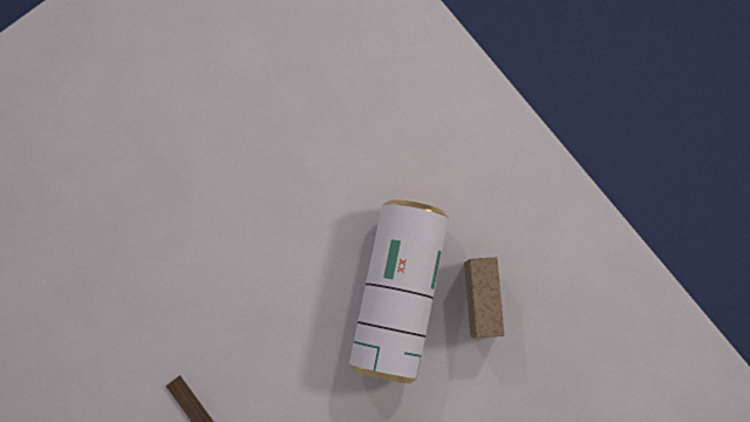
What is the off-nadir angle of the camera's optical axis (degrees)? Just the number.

8

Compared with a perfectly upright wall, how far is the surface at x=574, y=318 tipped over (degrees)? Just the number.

90

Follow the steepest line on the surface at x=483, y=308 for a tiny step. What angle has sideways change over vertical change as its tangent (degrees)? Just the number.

90

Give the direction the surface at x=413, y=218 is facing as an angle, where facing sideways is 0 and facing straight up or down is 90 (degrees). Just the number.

87

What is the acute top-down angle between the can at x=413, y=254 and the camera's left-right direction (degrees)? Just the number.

78

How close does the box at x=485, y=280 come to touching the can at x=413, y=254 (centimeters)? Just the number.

2.1

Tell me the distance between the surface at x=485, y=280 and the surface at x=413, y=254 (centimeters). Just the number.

6.0

